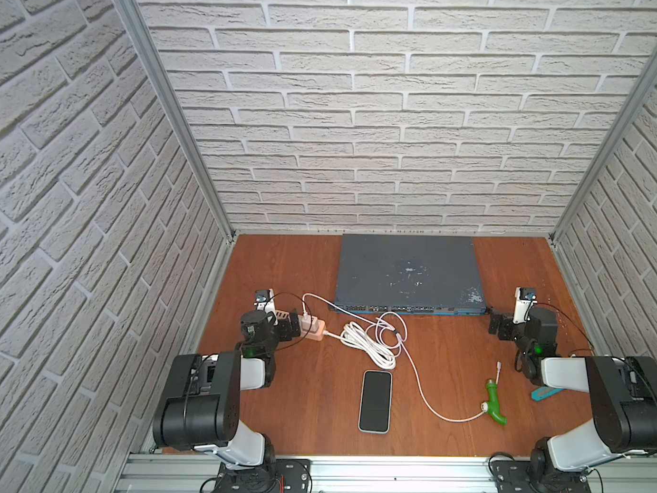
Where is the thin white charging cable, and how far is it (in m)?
(400, 345), 0.951 m
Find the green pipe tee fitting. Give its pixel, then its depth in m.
(493, 403), 0.847 m
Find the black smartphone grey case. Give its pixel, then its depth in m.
(375, 414), 0.836 m
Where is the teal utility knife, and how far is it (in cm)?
(542, 392), 88.0 cm
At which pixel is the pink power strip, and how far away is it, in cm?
(317, 335), 95.0 cm
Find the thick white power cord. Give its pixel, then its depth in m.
(352, 334), 0.933 m
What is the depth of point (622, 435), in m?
0.448
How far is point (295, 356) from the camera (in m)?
0.942
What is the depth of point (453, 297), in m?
1.006
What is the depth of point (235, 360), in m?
0.508
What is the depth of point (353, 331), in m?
0.940
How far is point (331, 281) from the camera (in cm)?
109.9
